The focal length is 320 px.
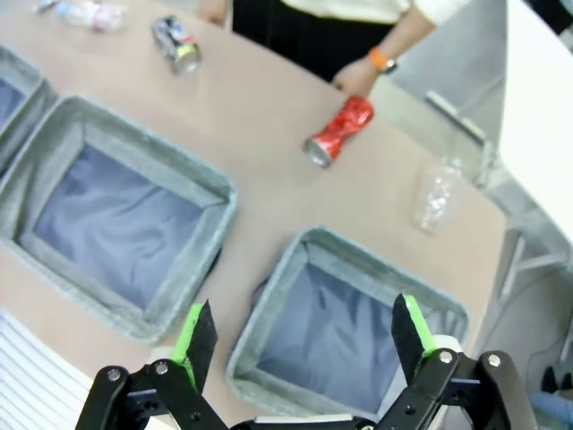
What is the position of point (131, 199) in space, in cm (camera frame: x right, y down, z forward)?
(-21.0, -3.2, 42.1)

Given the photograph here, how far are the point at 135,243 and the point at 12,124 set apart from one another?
0.26 m

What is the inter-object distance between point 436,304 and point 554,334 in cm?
224.4

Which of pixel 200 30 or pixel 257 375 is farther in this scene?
pixel 200 30

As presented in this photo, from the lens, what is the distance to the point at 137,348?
38.2 cm

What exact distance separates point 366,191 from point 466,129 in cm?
184.6

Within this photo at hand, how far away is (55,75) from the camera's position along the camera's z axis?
439 millimetres

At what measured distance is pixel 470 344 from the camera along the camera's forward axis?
1.613ft

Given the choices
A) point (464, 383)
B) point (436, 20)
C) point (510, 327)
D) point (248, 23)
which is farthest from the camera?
point (510, 327)

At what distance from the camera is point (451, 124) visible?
1.91 meters

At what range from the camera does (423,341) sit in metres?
0.10

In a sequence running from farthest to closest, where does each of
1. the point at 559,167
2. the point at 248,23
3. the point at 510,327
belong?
the point at 510,327 > the point at 559,167 > the point at 248,23

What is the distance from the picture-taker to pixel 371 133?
0.54 meters

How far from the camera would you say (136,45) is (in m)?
0.49

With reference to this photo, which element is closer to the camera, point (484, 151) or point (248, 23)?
point (248, 23)

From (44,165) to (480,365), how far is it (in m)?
0.52

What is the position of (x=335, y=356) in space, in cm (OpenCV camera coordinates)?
(7.2, 18.7, 43.0)

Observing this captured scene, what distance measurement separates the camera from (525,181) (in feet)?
2.09

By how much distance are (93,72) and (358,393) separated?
66.7 centimetres

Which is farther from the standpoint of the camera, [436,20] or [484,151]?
[484,151]

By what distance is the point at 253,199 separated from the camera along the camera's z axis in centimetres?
46.6

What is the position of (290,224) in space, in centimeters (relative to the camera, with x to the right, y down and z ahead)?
(0.9, 0.3, 46.9)

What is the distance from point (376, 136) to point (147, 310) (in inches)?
17.81
